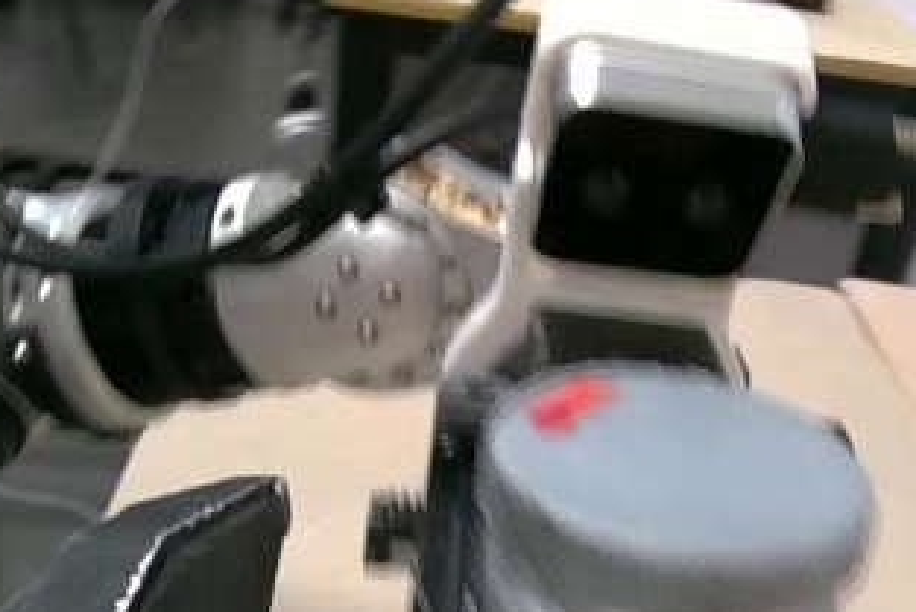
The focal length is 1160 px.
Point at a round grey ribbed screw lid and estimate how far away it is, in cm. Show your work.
Pixel: (654, 490)
Edge pixels: (481, 459), (873, 525)
Size in the image = sqrt((873 - 481)^2 + (525 - 459)^2) = 398 px
Real size ≈ 4.6 cm
Depth = focal length * real size / size in the image = 1160 * 4.6 / 398 = 13.4 cm
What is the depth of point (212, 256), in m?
0.260
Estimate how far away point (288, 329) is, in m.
0.291
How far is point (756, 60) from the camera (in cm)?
18.7
